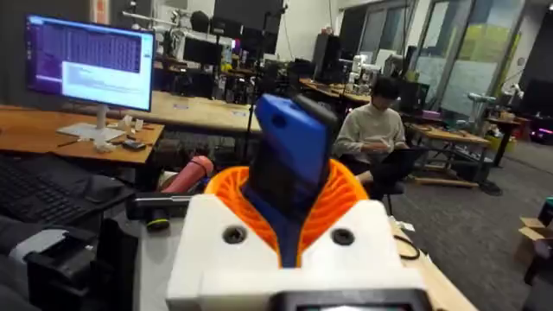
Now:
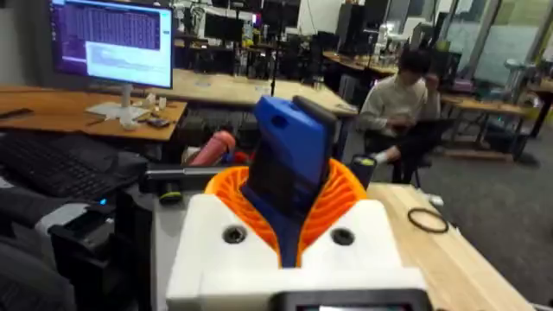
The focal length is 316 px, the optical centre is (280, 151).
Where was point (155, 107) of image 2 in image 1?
[131, 129]
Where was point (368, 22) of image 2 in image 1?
[343, 52]
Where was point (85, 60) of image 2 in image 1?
[60, 79]
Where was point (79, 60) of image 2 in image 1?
[53, 80]
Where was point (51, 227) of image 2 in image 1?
[27, 254]
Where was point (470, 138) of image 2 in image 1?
[438, 166]
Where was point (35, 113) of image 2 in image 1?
[3, 133]
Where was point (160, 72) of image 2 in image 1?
[138, 94]
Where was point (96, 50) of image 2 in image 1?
[73, 70]
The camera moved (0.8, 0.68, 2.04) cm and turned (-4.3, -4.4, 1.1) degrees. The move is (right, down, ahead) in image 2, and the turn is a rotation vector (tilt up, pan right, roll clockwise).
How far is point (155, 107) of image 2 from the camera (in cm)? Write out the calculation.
In image 1: (131, 129)
Lens distortion: small
With the camera's turn undone = (131, 129) rotated by (4.3, 4.4, -1.1) degrees = (158, 109)
Shift in x = 158 − 155 = 3 px, too small to triangulate
Depth by eye ≈ 178.0 cm
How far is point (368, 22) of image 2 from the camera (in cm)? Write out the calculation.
In image 1: (343, 52)
Lens distortion: small
With the camera's turn undone = (343, 52) rotated by (4.3, 4.4, -1.1) degrees = (369, 22)
Shift in x = 369 − 368 = 1 px, too small to triangulate
Depth by eye ≈ 529.2 cm
